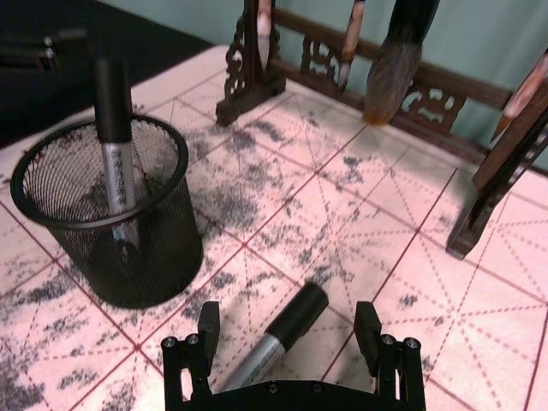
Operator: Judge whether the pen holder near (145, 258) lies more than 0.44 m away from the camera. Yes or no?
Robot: no
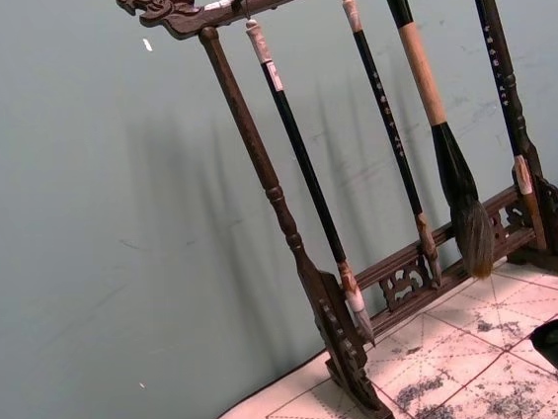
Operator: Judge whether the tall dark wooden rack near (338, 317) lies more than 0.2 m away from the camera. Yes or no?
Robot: yes
